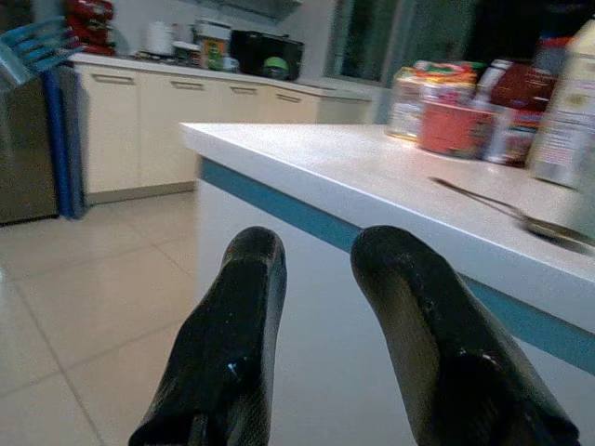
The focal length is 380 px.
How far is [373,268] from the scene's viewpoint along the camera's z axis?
0.087 metres

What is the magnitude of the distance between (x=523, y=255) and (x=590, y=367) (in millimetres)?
80

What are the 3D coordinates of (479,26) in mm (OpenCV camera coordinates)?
(374, -389, 765)

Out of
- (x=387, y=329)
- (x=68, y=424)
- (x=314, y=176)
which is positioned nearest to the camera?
(x=387, y=329)

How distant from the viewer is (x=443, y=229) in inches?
11.46

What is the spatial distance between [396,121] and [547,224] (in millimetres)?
480

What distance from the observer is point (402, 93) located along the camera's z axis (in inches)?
28.71

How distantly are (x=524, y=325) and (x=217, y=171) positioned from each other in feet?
1.207

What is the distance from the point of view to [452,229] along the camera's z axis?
0.942ft

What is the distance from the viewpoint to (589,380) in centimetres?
24.6

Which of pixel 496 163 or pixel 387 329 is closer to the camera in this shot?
pixel 387 329

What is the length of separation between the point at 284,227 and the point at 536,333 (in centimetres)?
24.9

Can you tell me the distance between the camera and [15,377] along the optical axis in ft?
3.158

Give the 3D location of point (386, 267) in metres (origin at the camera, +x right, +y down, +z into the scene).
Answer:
(0.019, 0.011, 0.081)

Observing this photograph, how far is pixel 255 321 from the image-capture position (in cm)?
6.1

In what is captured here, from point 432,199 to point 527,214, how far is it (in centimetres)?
9.7

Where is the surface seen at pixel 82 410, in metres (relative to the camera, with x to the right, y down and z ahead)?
(-0.514, 0.466, 0.906)

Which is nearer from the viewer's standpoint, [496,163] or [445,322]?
[445,322]

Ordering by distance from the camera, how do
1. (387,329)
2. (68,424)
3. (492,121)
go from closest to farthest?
(387,329) < (492,121) < (68,424)

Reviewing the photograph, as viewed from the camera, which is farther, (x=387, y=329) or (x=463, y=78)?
(x=463, y=78)

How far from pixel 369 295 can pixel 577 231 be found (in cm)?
30.0

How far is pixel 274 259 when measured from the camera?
85 mm

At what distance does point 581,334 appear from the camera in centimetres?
24.4
